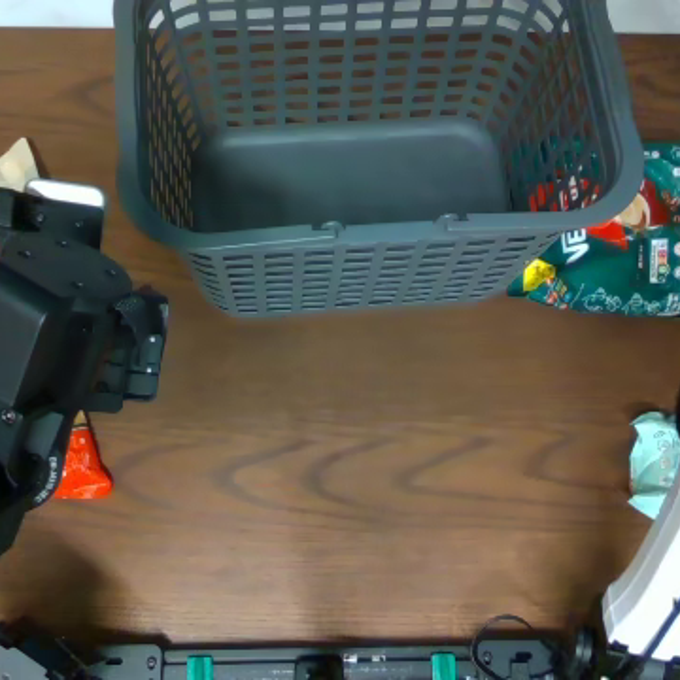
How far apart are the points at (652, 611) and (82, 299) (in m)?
0.515
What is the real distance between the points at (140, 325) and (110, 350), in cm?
3.1
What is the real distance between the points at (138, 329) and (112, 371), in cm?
3.3
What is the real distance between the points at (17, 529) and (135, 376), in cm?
16.0
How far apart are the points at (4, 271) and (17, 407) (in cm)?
5.6
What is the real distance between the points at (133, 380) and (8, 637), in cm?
28.9
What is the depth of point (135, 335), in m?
0.507
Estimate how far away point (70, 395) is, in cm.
38.3
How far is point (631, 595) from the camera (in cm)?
67.2
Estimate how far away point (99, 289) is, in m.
0.364
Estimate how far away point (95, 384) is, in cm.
49.6
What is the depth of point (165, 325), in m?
0.513
